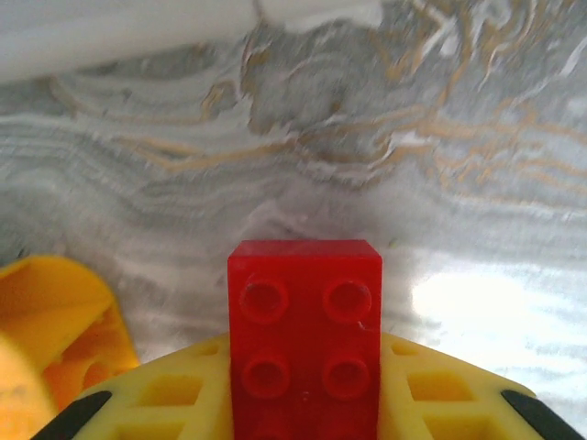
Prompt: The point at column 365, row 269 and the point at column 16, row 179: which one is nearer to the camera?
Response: point at column 365, row 269

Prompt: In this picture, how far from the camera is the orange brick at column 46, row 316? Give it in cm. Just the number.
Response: 8.9

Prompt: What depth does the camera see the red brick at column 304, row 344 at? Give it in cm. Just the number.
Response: 7.1

